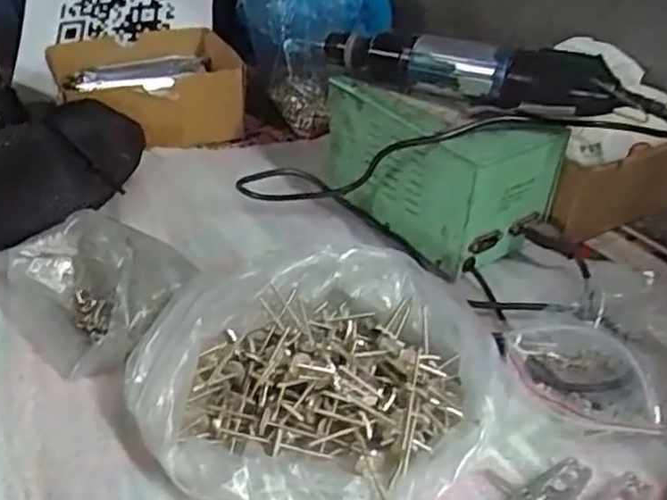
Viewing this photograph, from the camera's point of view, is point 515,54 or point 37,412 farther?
point 515,54

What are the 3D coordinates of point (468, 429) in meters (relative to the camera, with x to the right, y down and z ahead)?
(0.067, 0.089, 0.357)

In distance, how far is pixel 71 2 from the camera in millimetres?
729

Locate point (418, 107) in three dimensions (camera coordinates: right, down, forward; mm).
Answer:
(59, -100, 502)

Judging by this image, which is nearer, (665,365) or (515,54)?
(665,365)

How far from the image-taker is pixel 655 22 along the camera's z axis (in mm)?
747

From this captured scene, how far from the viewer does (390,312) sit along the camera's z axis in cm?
42.2

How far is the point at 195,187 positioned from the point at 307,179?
0.098 m

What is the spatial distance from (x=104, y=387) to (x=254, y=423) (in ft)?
0.321

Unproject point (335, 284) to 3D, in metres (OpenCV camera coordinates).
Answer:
(0.001, 0.021, 0.438)

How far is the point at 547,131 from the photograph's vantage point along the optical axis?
48.2cm

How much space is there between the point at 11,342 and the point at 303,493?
8.38 inches

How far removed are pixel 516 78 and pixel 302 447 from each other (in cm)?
27.5

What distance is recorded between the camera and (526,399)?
40.8 centimetres

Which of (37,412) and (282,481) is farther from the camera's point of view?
(37,412)

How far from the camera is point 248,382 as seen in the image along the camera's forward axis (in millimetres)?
386

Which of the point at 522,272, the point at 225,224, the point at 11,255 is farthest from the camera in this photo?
the point at 225,224

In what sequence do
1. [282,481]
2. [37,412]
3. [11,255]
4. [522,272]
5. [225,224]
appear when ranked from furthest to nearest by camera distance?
[225,224], [522,272], [11,255], [37,412], [282,481]

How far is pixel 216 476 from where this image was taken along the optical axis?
0.335 metres

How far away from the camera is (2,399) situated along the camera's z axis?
0.387 m

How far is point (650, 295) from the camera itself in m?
0.417

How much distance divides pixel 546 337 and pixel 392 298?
0.094 metres

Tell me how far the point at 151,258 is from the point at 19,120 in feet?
0.521
